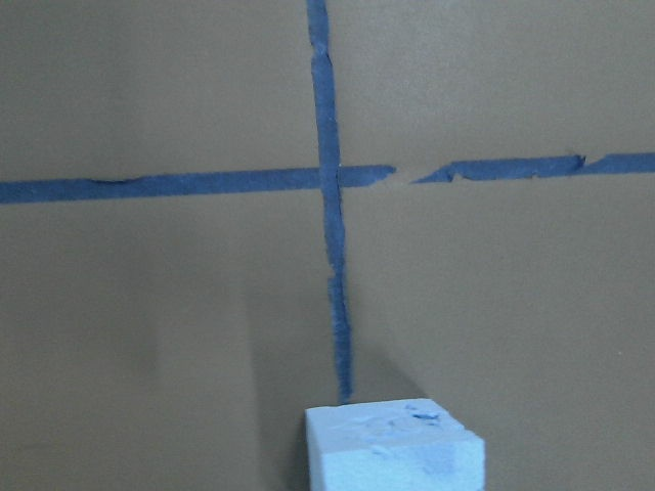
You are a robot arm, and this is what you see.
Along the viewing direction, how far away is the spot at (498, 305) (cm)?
roughly 23 centimetres
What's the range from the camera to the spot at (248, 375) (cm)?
roughly 22 centimetres
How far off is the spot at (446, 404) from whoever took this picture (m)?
roughly 0.23 metres
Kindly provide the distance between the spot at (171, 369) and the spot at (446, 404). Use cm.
roughly 13 centimetres
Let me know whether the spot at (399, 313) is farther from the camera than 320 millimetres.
no
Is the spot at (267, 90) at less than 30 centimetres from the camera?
yes
